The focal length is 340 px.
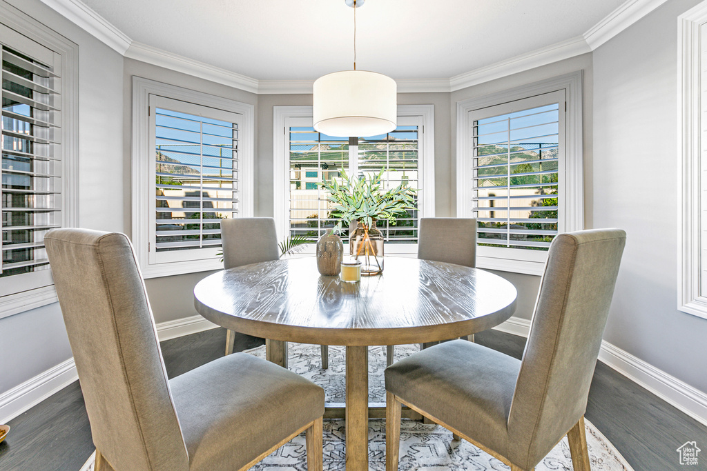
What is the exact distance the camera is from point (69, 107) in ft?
7.32

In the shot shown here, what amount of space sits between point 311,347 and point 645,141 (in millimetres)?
2783

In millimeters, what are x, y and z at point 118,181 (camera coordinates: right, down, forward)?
(-1896, -440, 2721)

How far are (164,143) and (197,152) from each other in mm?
272

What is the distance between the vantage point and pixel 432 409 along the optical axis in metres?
1.12

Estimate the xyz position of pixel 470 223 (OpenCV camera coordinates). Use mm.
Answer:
(835, -89, 2406)

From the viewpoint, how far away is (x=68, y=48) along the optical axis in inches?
87.5

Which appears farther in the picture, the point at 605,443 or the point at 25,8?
the point at 25,8

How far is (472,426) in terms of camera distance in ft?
3.29

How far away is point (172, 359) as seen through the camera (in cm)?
254

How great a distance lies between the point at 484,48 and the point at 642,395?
2.73m

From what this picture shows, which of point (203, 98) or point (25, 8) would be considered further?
point (203, 98)

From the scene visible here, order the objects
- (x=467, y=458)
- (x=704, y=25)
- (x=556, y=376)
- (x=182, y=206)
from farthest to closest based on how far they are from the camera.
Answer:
(x=182, y=206) → (x=704, y=25) → (x=467, y=458) → (x=556, y=376)

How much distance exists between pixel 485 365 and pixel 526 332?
224 cm

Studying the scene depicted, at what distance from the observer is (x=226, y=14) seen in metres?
2.29

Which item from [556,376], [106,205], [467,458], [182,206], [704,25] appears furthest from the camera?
[182,206]

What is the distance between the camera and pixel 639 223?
7.39ft

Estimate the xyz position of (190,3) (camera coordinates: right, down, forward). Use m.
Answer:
(-1.05, -1.51, 2.19)

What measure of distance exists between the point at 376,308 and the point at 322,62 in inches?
104

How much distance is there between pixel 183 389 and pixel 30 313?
1.67 metres

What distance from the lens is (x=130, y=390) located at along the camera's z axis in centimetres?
71

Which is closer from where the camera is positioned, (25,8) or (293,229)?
(25,8)

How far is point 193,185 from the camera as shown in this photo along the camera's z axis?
3096mm
